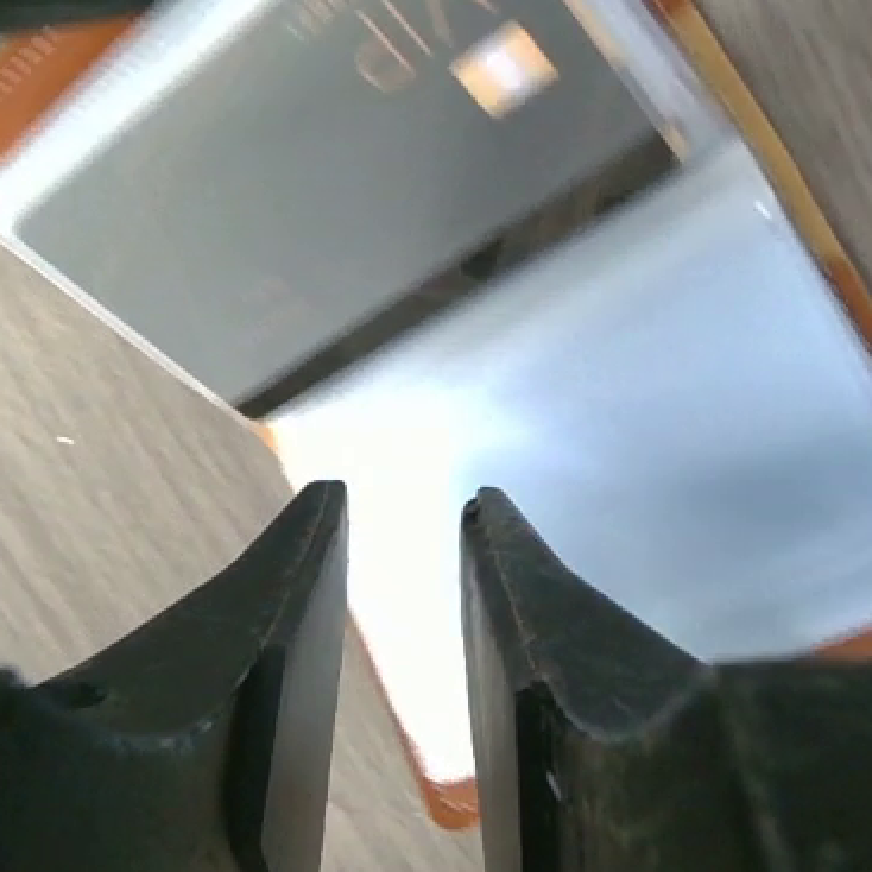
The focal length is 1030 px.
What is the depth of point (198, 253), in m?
0.152
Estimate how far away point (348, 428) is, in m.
0.167
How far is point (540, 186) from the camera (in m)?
0.141
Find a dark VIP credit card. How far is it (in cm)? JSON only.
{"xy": [390, 138], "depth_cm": 13.9}
